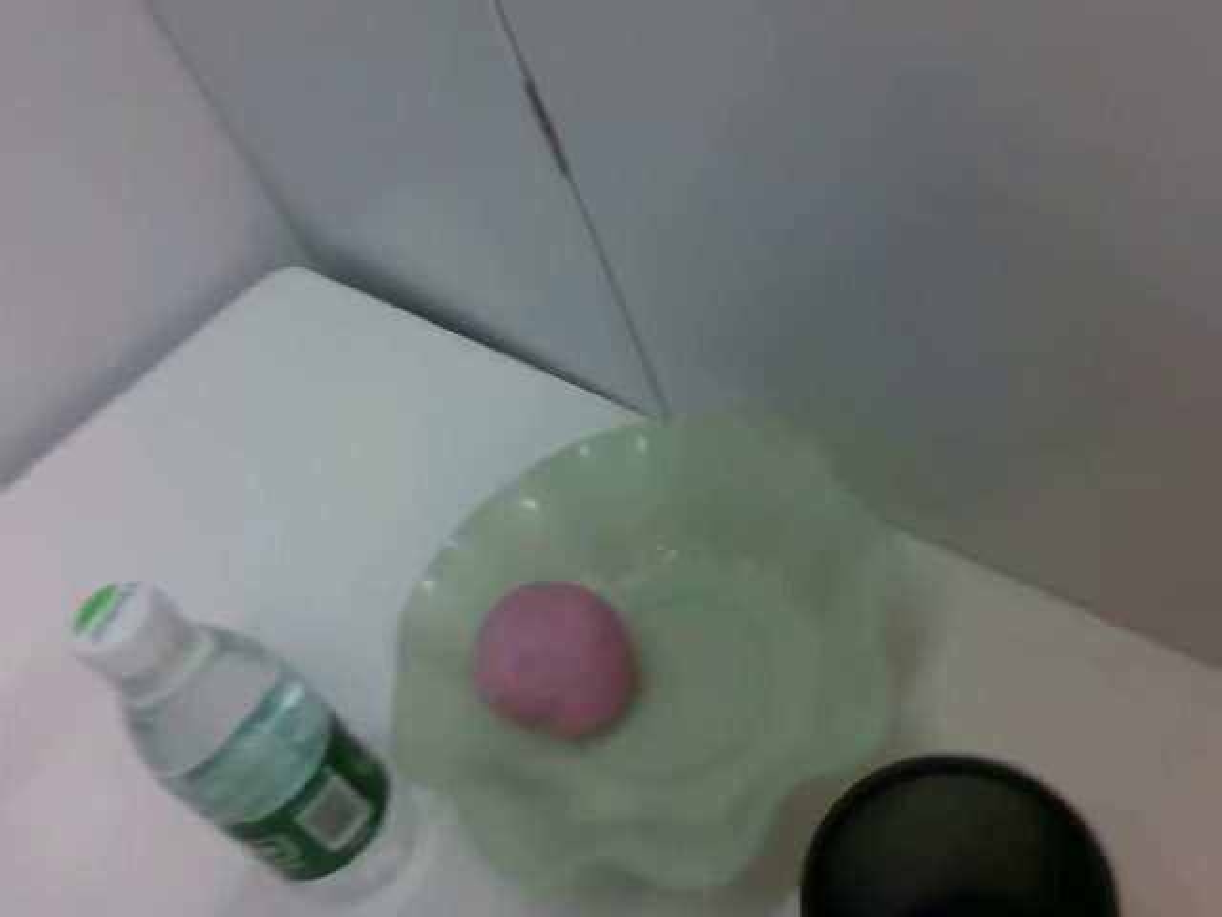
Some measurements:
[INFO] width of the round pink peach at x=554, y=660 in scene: 6.8 centimeters
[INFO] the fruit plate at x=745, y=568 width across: 20.2 centimeters
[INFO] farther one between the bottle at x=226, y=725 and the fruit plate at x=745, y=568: the fruit plate
